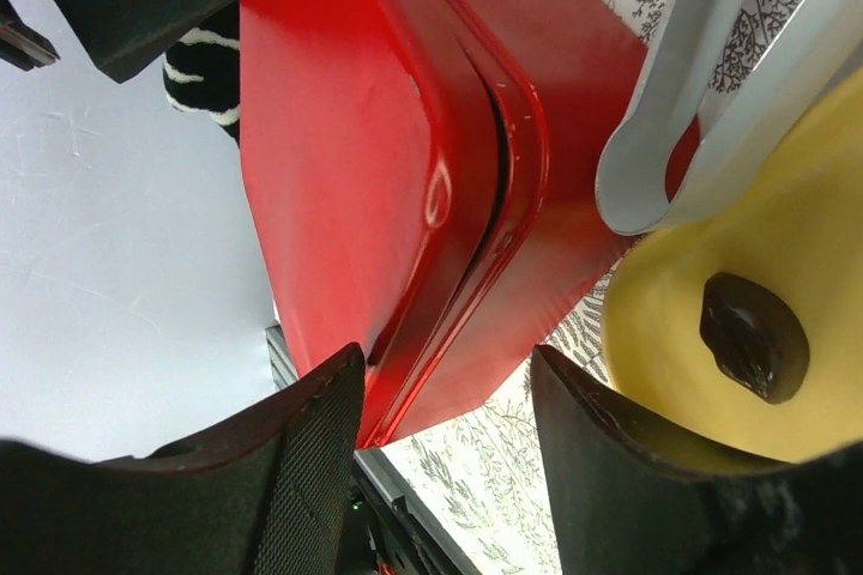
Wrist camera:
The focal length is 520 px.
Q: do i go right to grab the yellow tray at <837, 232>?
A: Yes.
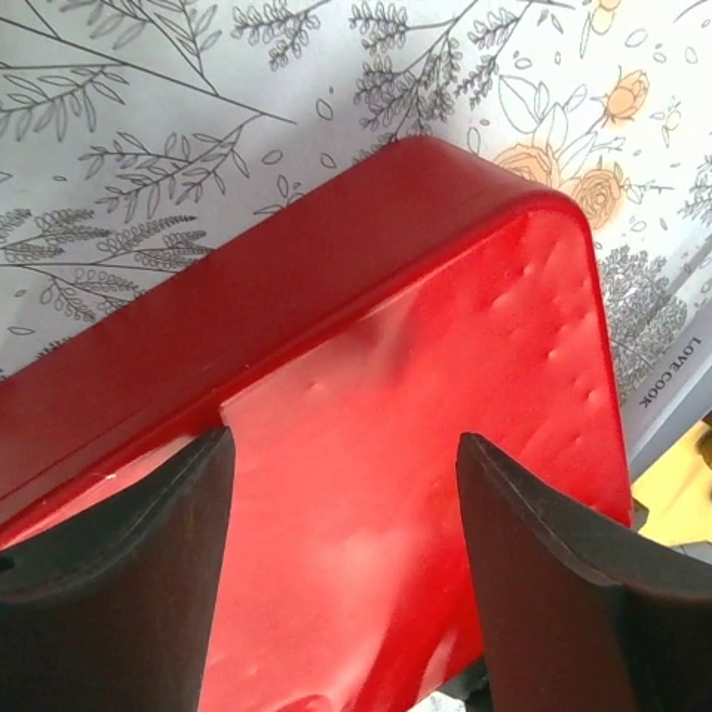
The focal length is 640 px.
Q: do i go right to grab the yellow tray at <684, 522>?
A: Yes.
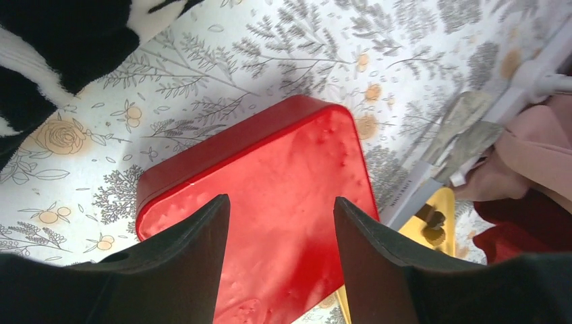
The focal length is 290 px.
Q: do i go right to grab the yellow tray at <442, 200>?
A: Yes.
